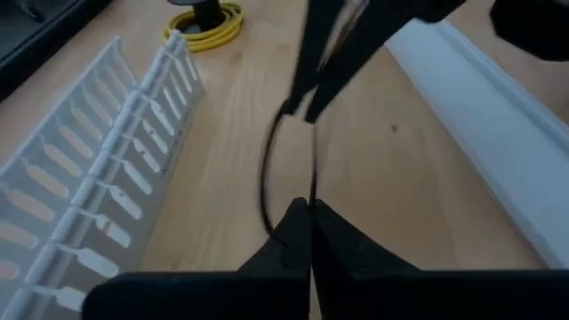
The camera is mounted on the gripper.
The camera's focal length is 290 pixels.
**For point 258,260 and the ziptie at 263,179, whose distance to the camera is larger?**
The ziptie at 263,179.

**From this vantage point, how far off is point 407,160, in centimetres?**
16.1cm.

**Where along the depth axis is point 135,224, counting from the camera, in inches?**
5.5in.

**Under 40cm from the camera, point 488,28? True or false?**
True.

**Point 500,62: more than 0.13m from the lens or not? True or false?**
True.

